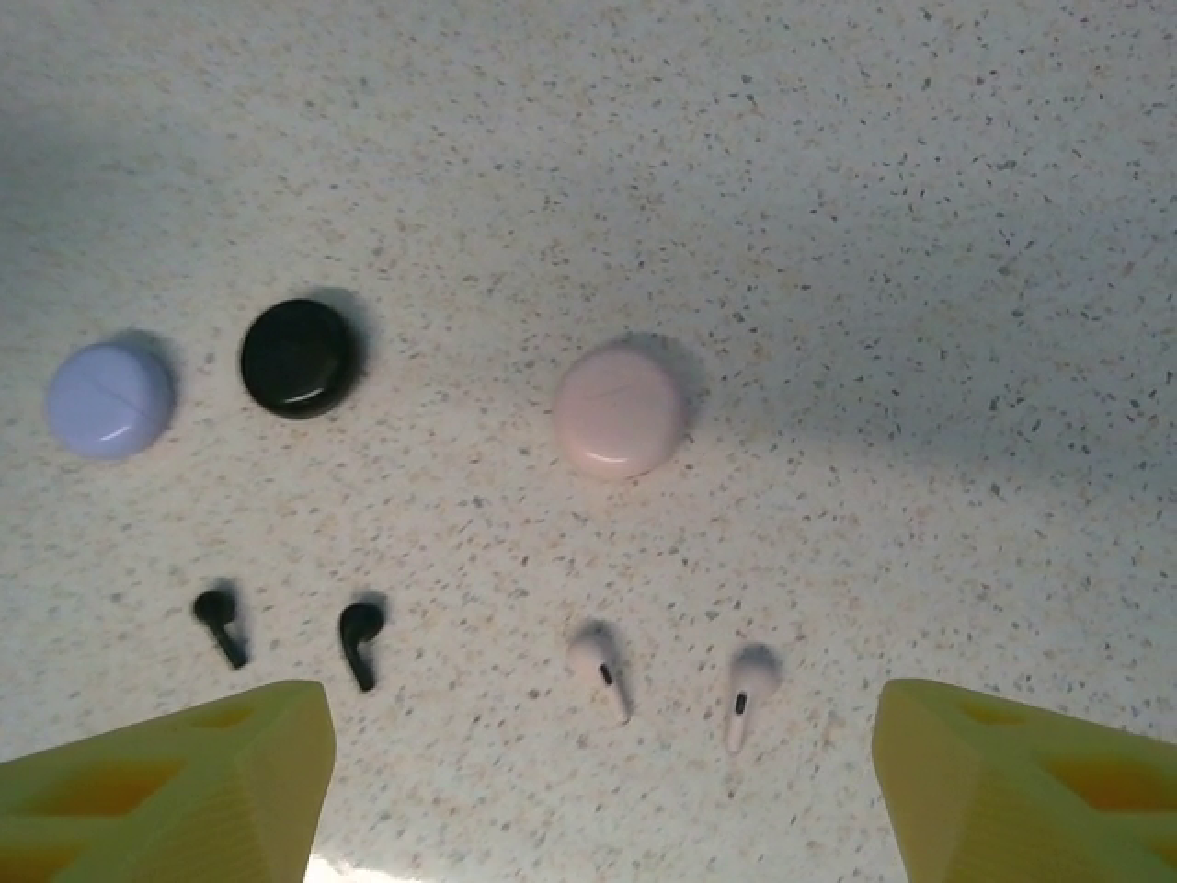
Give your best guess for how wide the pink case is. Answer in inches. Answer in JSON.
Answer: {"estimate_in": 1.9}
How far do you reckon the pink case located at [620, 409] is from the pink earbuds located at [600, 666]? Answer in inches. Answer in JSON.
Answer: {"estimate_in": 3.5}
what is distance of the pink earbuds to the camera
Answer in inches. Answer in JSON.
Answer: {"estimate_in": 9.7}
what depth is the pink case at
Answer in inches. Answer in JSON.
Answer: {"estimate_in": 10.2}
